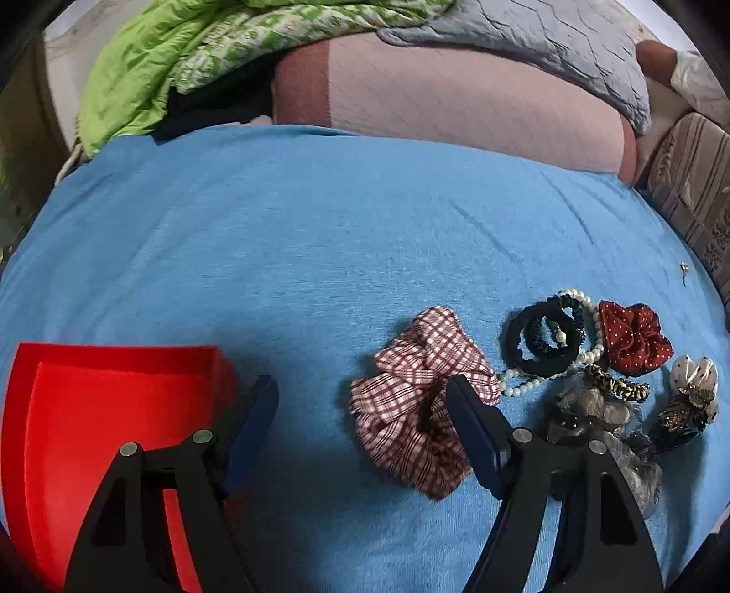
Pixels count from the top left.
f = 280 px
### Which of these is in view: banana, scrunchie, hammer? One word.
Scrunchie

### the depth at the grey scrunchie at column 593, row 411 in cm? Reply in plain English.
I'd estimate 11.2cm.

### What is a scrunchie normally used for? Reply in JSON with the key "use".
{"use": "tying back hair"}

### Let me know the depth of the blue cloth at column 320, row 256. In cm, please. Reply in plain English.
It's roughly 20.8cm from the lens.

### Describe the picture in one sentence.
Black gripper fingers are over a blue cloth holding several scrunchies, a string of pearly beads and an open red container, with cushions and fabrics behind.

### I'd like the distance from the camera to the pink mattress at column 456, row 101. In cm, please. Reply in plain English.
The pink mattress at column 456, row 101 sits about 33.8cm away.

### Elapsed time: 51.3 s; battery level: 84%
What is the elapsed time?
51.3 s

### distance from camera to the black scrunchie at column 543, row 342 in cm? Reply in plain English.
16.4cm, roughly.

